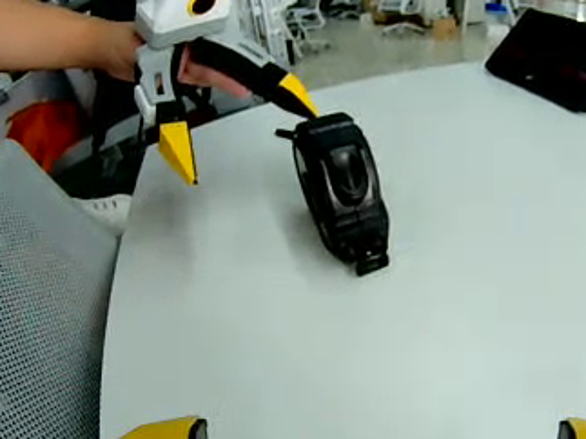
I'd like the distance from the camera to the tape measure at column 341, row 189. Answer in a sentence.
The distance from the camera to the tape measure at column 341, row 189 is 23.2 centimeters.
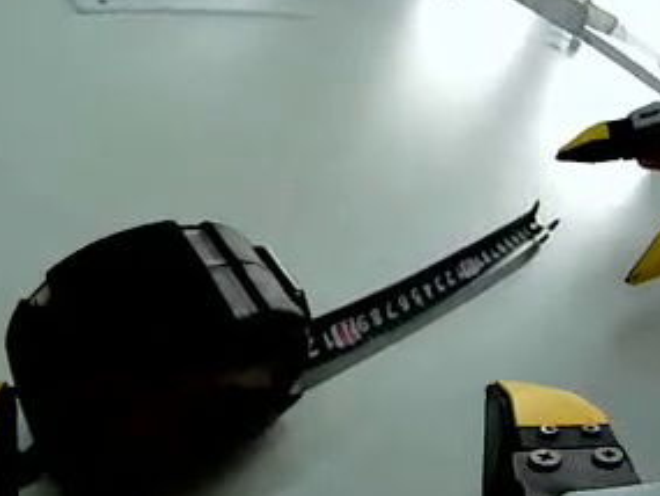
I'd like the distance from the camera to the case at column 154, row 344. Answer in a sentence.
The distance from the camera to the case at column 154, row 344 is 10.1 centimeters.
